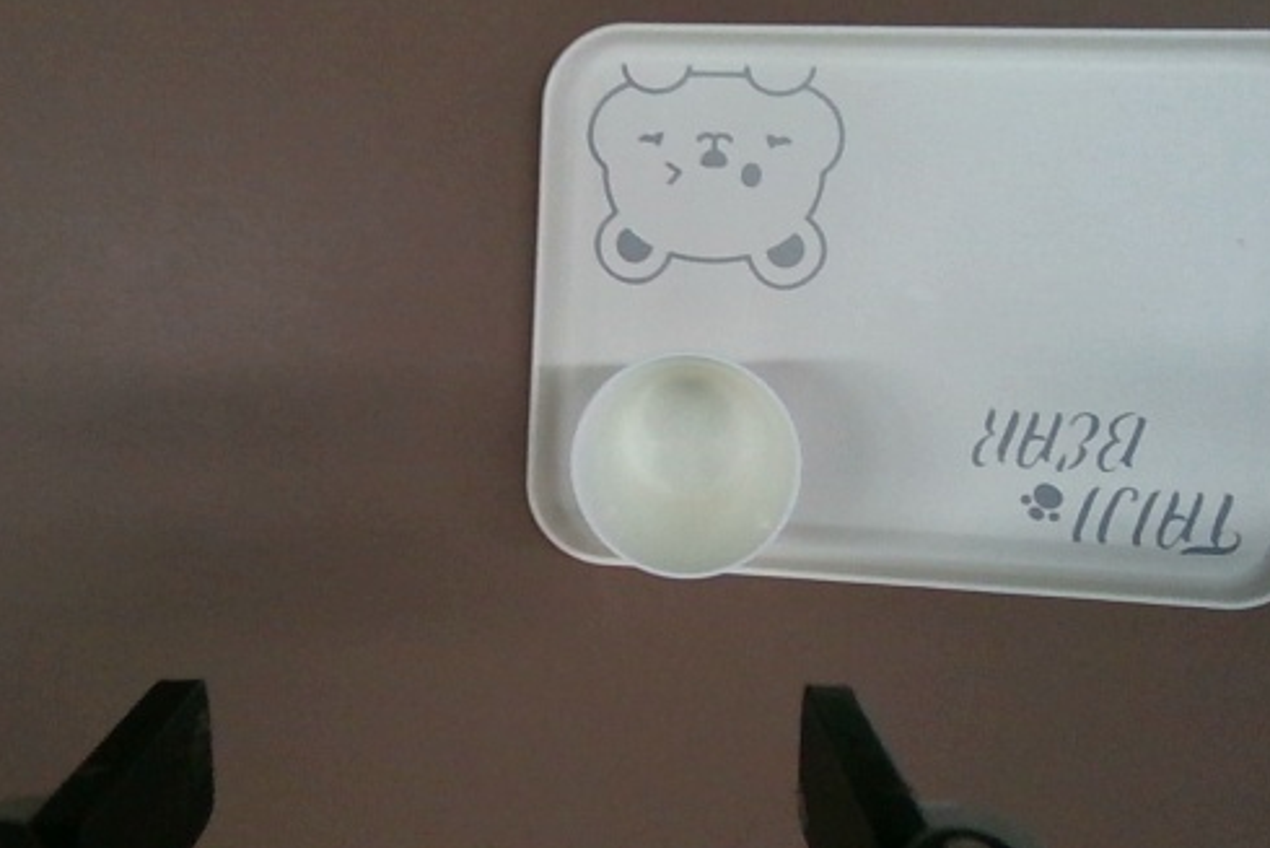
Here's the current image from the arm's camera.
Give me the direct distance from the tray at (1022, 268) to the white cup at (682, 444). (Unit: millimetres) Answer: around 152 mm
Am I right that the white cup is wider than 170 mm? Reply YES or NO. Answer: NO
